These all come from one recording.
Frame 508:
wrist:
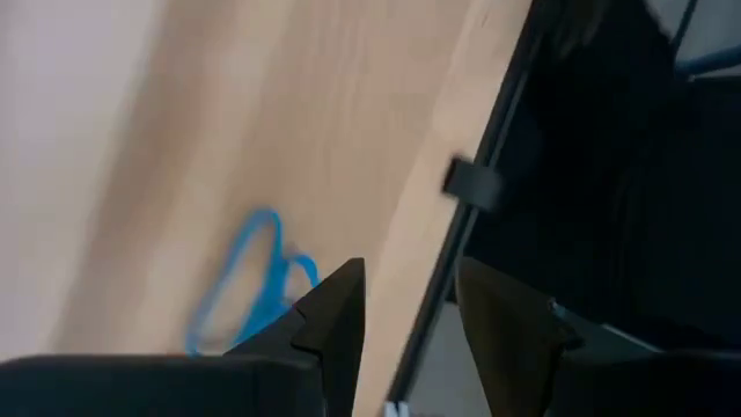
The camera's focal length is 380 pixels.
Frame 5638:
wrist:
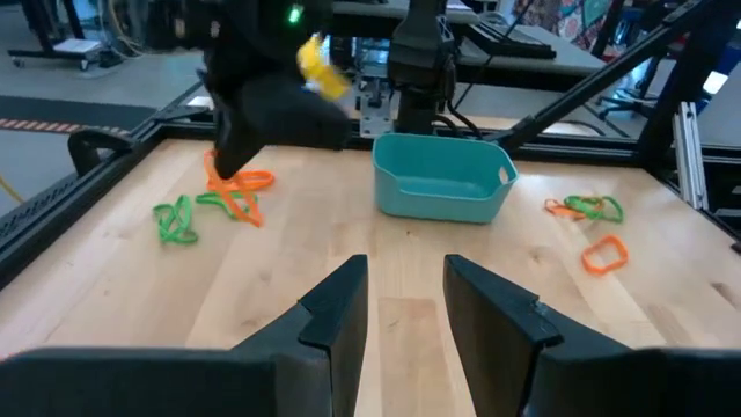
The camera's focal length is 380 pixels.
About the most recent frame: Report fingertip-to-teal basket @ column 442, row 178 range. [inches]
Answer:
about 14.8 inches
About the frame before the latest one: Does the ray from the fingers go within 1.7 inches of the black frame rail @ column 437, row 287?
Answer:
no
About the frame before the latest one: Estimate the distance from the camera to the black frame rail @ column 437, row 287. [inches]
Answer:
about 10.0 inches
